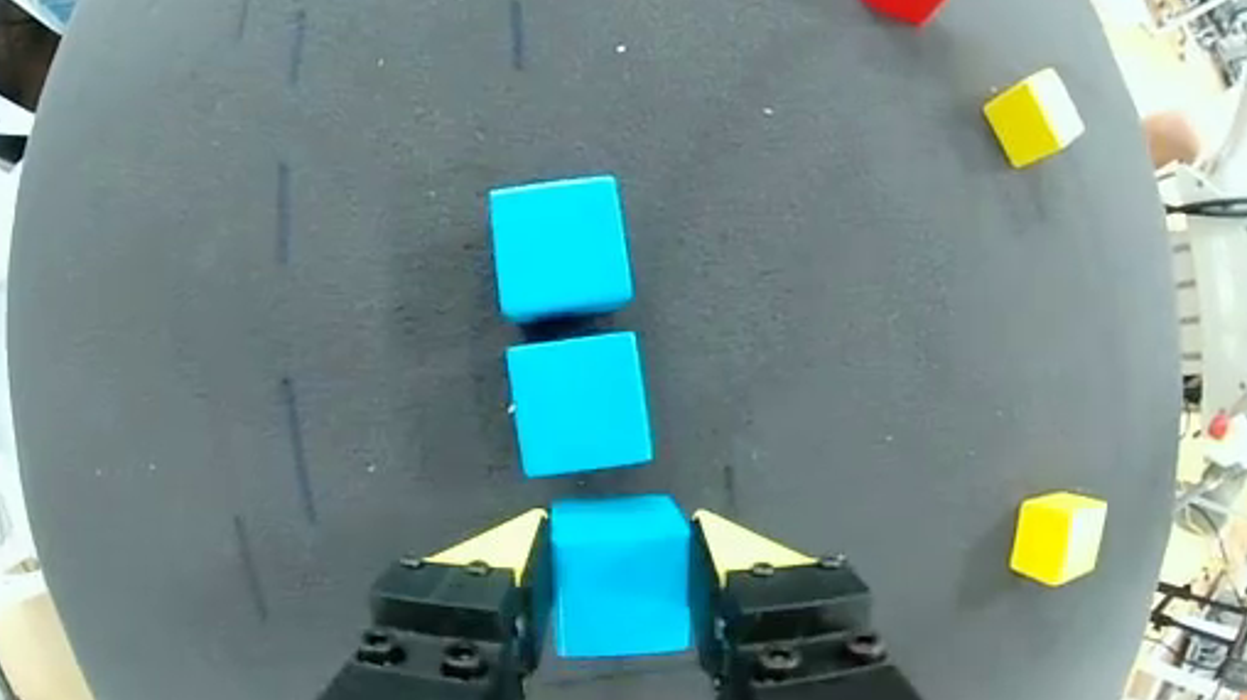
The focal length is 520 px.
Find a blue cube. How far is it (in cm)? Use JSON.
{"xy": [560, 251], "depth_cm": 11.7}
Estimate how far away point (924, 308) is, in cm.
15.6
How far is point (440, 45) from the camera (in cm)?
14.8
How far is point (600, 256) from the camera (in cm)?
11.8
